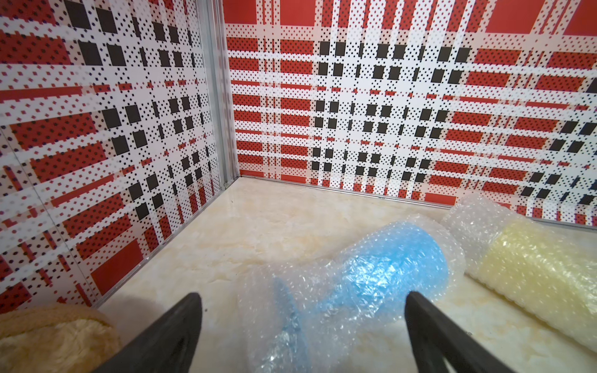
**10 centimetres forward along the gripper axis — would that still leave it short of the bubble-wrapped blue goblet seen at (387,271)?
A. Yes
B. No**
B

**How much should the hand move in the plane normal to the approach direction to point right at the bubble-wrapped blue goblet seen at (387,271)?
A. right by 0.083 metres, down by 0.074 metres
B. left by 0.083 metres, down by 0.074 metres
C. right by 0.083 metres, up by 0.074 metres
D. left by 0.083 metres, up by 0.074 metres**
A

